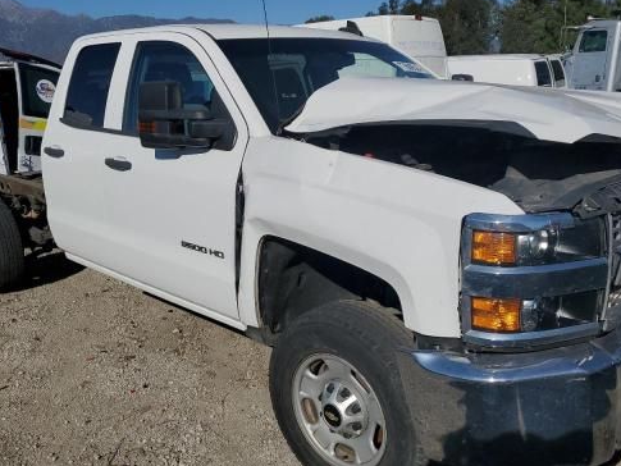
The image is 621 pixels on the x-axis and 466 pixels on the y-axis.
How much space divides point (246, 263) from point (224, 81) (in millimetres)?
921

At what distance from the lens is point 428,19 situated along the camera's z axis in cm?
1374

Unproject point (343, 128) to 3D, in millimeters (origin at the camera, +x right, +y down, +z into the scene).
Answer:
(140, -438, 2730)

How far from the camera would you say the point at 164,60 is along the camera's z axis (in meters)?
3.69

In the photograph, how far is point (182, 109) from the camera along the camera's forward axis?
2.99 metres

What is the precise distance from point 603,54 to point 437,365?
17571 mm

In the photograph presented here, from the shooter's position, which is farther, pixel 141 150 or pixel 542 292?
pixel 141 150

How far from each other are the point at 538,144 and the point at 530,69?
13046mm

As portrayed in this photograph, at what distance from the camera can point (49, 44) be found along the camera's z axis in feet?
98.4

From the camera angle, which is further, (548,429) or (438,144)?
(438,144)

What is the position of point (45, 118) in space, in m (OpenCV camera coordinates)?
(-2.95, -1.28, 7.28)

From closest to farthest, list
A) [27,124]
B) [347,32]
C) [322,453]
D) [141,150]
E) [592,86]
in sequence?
[322,453] < [141,150] < [347,32] < [27,124] < [592,86]

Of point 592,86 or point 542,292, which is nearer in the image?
point 542,292

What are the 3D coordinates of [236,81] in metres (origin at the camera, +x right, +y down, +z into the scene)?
(-0.37, -0.75, 3.23)

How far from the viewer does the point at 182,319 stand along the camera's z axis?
4794mm

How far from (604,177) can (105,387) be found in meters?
2.95

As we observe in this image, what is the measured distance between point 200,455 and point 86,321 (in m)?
2.10

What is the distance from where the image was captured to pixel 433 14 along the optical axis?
131ft

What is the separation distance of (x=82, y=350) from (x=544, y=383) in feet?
10.6

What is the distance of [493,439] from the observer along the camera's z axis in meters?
2.17

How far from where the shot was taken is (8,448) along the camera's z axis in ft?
10.6

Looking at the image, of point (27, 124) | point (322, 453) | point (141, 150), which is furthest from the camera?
point (27, 124)

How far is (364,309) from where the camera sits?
255cm
